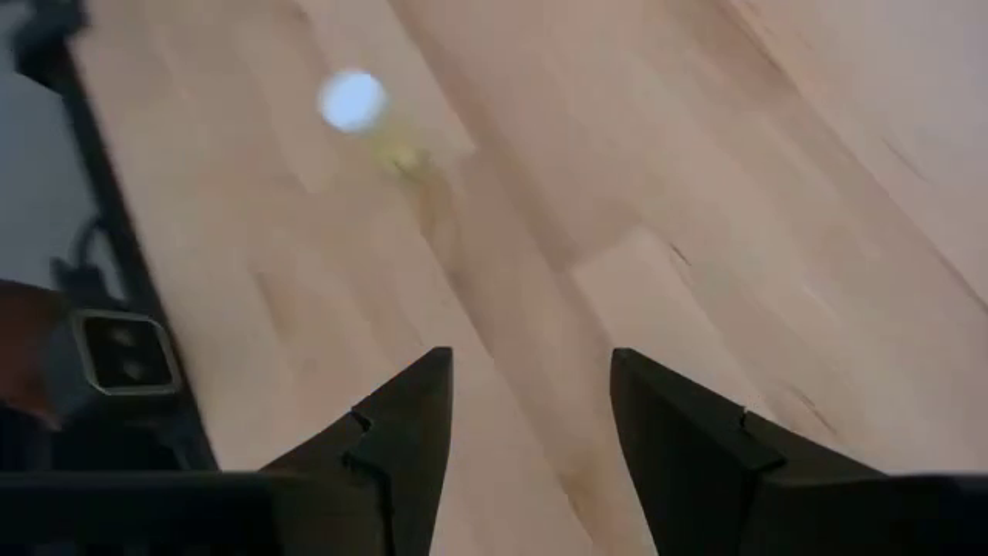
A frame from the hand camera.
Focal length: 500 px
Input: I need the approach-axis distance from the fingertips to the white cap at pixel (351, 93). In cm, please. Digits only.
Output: 12.7
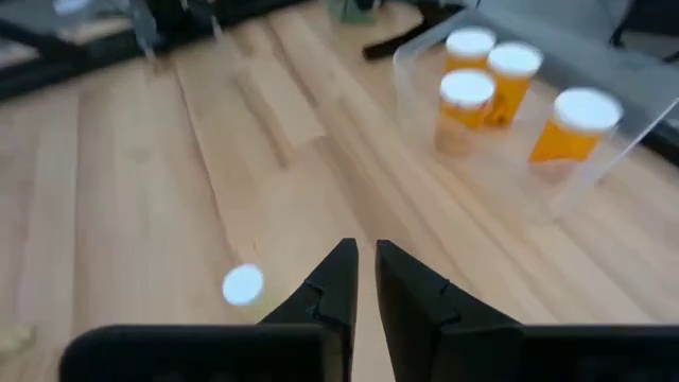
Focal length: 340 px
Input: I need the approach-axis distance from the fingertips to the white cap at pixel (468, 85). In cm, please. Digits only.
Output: 22.3
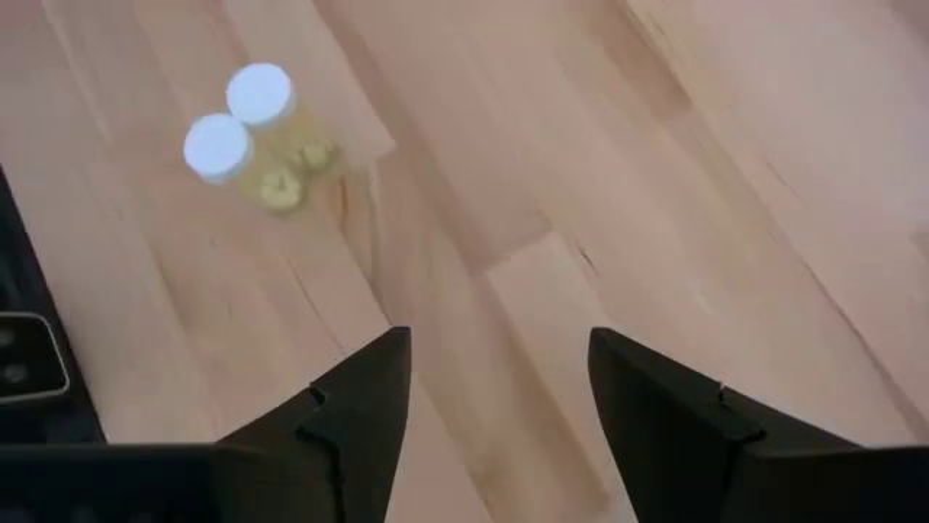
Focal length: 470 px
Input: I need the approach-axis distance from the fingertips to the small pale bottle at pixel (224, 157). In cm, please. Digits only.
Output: 9.0
